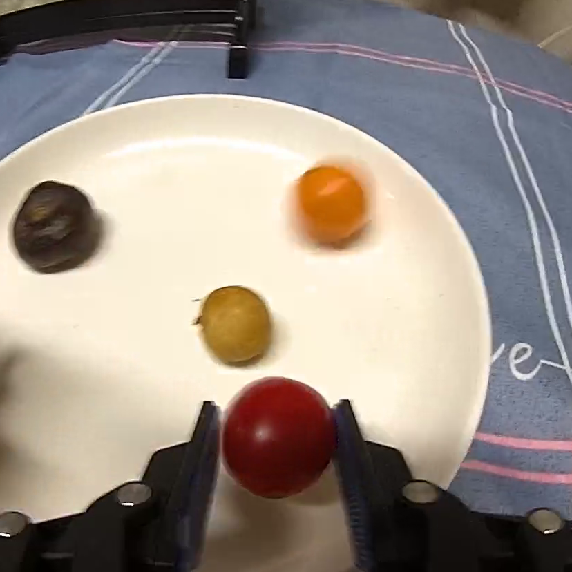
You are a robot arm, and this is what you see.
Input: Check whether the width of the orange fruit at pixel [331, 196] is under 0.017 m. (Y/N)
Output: N
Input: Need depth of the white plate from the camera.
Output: 0.158 m
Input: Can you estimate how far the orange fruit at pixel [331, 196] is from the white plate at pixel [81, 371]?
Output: 0.126 m
